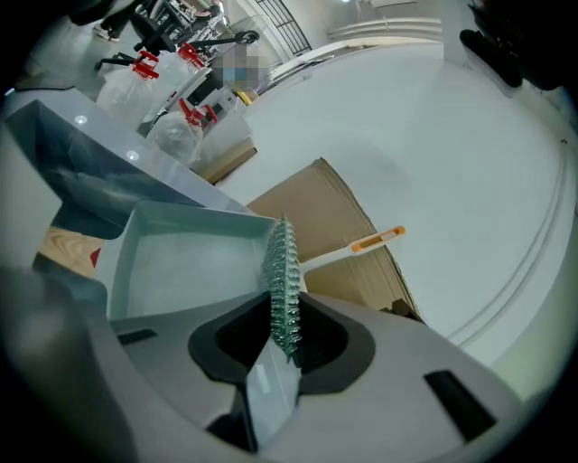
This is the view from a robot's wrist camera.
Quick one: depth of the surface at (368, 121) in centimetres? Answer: 40.1
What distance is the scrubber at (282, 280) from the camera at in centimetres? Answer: 9.5
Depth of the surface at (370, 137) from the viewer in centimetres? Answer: 37.1
